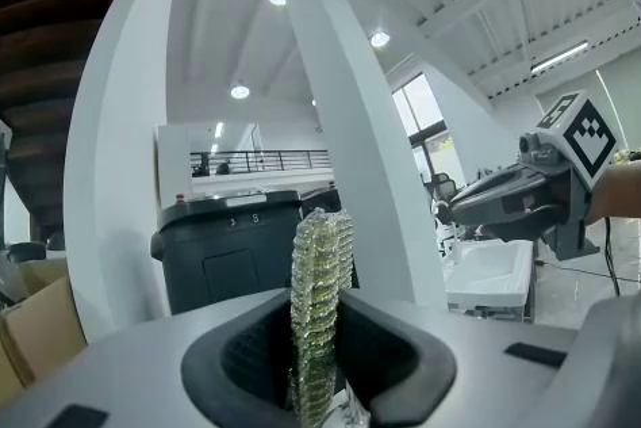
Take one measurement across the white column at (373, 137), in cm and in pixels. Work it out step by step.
Real span: about 30.3 cm
Edges: (327, 150), (403, 130)
Span in pixels = sqrt((403 - 327)^2 + (150 - 130)^2) = 79 px
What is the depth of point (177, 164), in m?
1.545
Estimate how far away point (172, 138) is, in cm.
156.8
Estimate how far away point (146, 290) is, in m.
0.681
